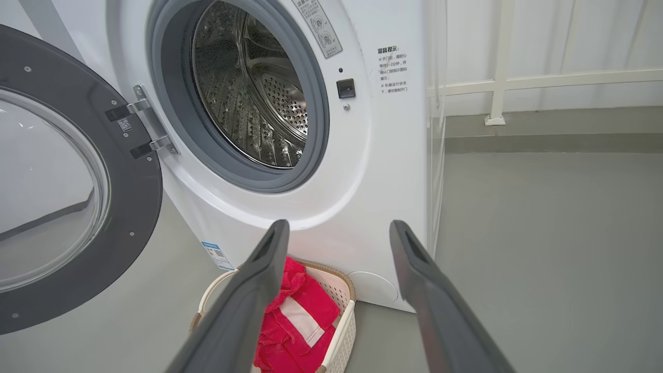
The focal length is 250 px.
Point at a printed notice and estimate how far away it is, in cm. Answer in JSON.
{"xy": [392, 57], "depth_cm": 27.7}
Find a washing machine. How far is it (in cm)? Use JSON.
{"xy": [240, 104], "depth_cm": 77.6}
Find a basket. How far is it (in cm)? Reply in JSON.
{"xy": [332, 278], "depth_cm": 53.6}
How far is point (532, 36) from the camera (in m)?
0.951
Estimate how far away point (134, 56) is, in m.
0.438
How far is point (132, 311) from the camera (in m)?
0.761
